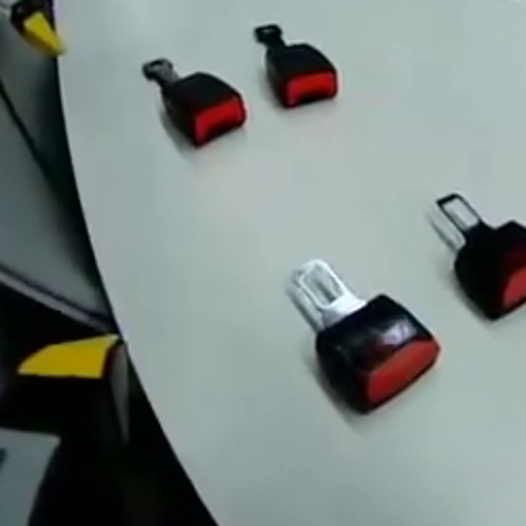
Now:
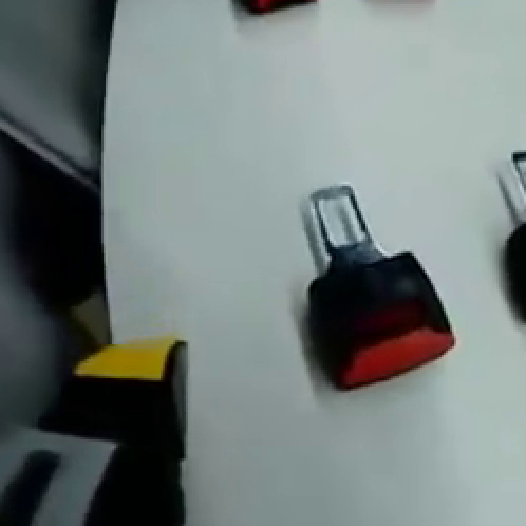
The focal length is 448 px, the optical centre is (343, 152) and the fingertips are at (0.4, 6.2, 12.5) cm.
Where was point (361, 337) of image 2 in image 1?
[369, 369]
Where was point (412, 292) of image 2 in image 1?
[398, 322]
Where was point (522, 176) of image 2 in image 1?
[449, 215]
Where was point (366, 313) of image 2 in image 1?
[367, 349]
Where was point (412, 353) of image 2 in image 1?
[411, 369]
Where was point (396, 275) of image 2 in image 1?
[379, 314]
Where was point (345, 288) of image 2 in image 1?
[343, 335]
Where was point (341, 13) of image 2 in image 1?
[266, 129]
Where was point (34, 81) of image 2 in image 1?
[14, 231]
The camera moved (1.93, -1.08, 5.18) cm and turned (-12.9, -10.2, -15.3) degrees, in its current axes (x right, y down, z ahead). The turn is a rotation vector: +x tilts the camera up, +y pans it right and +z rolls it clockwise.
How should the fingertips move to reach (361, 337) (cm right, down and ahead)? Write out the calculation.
Match in image 1: (369, 369)
Lens distortion: too large to triangulate
Depth ≈ 15.4 cm
Right of the camera ≈ 0.7 cm
Down from the camera ≈ 6.7 cm
Offset = (right, down, depth) − fingertips = (0.7, 6.7, 15.4) − (0.4, 6.2, 12.5) = (0.3, 0.5, 2.9) cm
Between the fingers? no
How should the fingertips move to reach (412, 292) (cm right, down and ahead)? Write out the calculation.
Match in image 1: (398, 322)
Lens distortion: too large to triangulate
Depth ≈ 16.6 cm
Right of the camera ≈ 2.7 cm
Down from the camera ≈ 5.4 cm
Offset = (right, down, depth) − fingertips = (2.7, 5.4, 16.6) − (0.4, 6.2, 12.5) = (2.3, -0.8, 4.1) cm
Between the fingers? no
